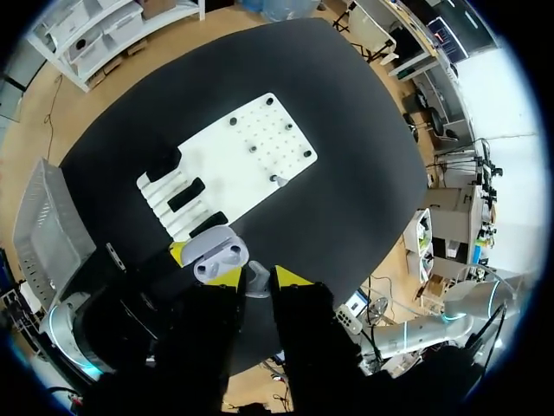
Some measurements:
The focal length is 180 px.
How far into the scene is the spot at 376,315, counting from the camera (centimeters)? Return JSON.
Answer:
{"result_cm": 127.0}
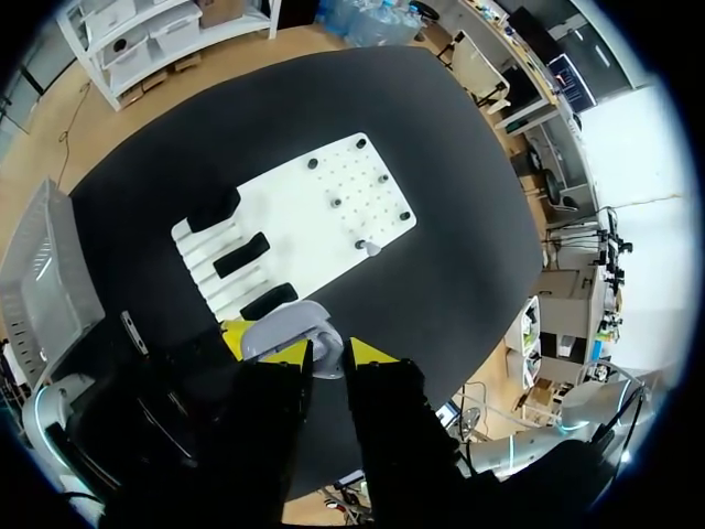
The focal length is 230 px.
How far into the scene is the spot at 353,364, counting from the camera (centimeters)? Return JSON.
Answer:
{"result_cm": 8.9}
